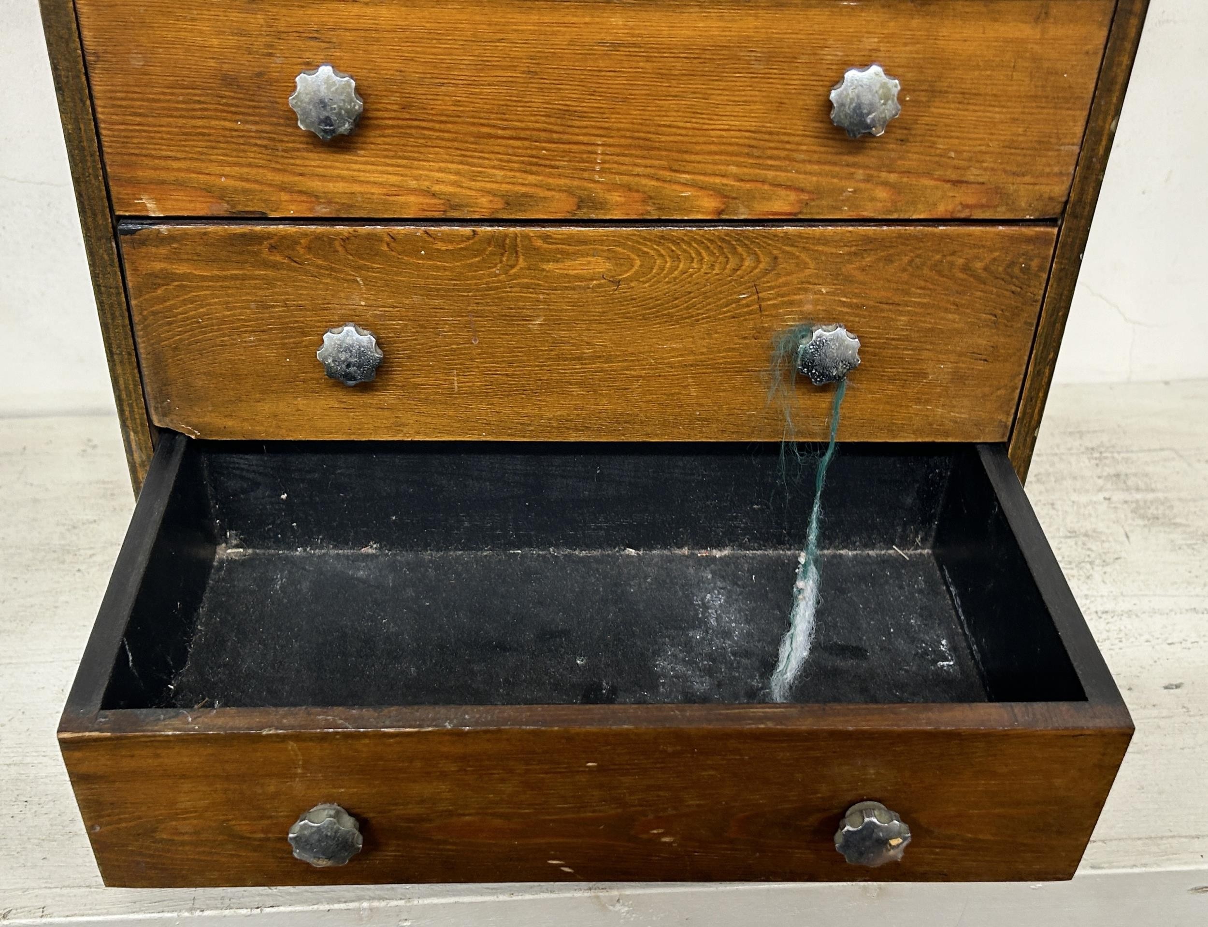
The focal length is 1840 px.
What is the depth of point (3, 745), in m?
0.75
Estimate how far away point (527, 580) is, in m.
0.79
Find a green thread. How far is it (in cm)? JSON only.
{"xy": [806, 575], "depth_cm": 79.9}
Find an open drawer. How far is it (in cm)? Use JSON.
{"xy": [581, 664], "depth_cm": 75.1}
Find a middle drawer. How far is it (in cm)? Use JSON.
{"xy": [578, 333], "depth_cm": 71.0}
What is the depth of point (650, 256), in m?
0.69
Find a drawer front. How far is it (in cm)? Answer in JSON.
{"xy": [585, 800], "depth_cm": 64.3}
